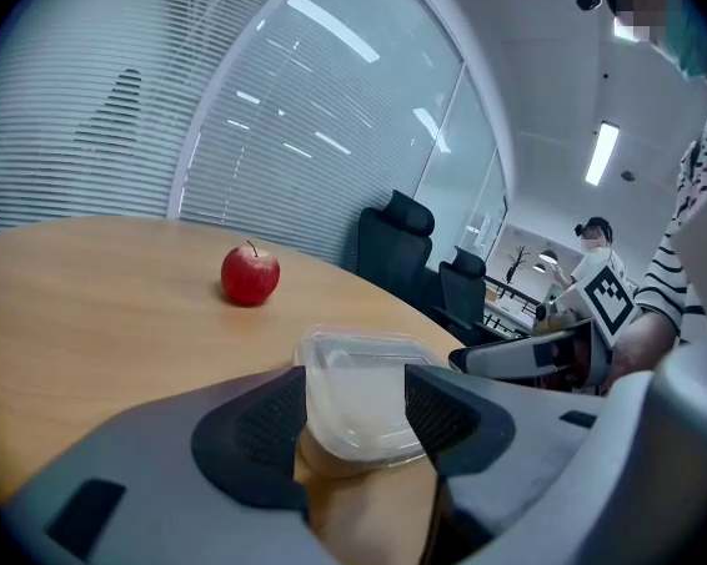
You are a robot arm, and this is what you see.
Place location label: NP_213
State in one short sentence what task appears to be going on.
A gripper seems to be picking up or placing a clear-lidded container on a wooden table.
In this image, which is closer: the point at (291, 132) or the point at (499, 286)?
The point at (291, 132).
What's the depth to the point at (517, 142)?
Approx. 1970 millimetres.
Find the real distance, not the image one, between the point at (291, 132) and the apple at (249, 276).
Approx. 641 millimetres.
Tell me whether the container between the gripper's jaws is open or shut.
Shut, with a lid on
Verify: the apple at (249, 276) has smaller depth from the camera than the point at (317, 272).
Yes.
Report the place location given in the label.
The place location is NP_213.
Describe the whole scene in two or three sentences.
A gripper with dark textured pads reaches over a light wooden table toward a clear-lidded plastic container, with a red apple nearby. Behind the table are black office chairs and a curved glass wall with blinds. On the right, a person in a striped top is close by, and someone in a cap and white shirt is further back.
